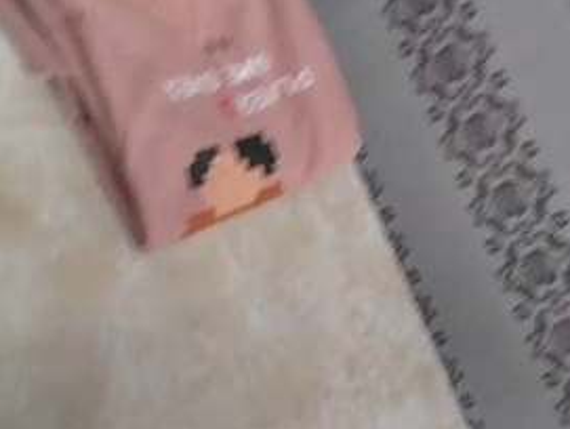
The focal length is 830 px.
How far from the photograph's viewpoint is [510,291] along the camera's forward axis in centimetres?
70.0

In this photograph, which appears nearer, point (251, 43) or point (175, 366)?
point (175, 366)

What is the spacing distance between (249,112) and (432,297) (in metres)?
0.282

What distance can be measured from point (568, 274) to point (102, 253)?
39.5 centimetres

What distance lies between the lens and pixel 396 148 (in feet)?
2.425

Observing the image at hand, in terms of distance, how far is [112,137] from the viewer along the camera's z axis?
453 mm

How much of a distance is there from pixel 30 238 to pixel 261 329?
0.167 m

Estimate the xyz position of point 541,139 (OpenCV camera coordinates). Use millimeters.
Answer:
(194, -55, 669)

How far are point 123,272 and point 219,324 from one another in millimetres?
73

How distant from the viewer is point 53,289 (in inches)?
16.00

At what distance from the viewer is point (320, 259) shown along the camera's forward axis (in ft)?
1.941

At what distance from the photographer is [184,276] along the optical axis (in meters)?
0.481

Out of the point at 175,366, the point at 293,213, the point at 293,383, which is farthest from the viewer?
the point at 293,213

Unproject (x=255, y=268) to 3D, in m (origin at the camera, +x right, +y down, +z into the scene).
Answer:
(-0.020, 0.035, 0.533)

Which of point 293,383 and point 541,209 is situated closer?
point 293,383

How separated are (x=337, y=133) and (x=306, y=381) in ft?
0.605

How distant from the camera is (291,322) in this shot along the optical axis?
0.540 meters

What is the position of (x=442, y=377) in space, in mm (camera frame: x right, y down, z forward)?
(122, 128, 653)

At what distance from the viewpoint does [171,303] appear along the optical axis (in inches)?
18.32

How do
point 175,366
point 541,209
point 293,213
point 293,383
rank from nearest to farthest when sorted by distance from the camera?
point 175,366
point 293,383
point 293,213
point 541,209

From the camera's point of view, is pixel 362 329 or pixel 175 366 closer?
pixel 175 366

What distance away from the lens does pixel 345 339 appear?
0.578m

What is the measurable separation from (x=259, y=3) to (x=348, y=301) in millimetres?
215
